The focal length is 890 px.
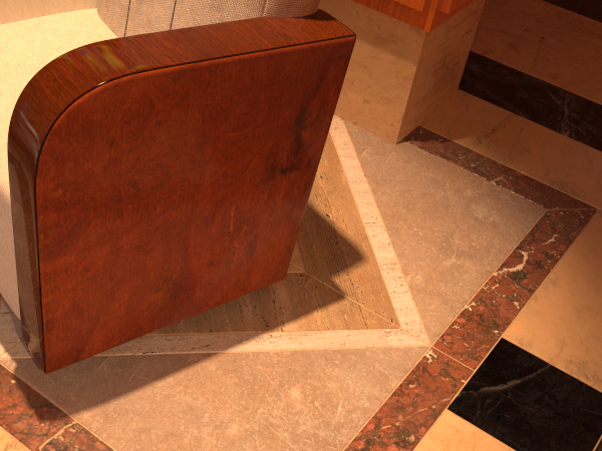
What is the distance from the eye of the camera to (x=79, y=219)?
1.32m

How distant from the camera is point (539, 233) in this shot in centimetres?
207

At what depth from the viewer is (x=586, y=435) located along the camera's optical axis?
5.35 ft

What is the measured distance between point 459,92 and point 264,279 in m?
1.05

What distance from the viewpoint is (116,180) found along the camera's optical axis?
1317mm

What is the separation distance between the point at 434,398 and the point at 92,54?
871 millimetres

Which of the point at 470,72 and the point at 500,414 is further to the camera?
the point at 470,72

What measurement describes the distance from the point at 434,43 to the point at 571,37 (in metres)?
0.89

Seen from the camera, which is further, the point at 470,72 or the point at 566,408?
the point at 470,72

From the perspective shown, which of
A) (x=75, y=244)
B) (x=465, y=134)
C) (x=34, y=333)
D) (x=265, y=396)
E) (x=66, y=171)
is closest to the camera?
(x=66, y=171)

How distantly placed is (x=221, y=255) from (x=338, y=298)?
32 centimetres

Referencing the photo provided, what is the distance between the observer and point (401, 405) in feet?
5.30

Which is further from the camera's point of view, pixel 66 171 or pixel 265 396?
pixel 265 396

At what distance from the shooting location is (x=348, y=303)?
180 cm

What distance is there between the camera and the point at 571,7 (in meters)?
3.03

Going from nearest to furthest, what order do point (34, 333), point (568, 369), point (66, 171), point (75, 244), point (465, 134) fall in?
point (66, 171) → point (75, 244) → point (34, 333) → point (568, 369) → point (465, 134)

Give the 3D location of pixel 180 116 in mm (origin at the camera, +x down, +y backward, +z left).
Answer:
(-162, -1319, 180)

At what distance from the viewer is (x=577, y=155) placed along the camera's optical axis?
2342 mm

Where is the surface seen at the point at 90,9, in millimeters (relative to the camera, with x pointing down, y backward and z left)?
(-450, -1834, 437)

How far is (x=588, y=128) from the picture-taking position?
245 centimetres

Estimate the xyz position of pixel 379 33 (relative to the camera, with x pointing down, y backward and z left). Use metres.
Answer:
(-0.45, -2.13, -0.18)

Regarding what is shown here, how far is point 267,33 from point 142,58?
0.23 meters

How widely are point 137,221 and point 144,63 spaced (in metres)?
0.27
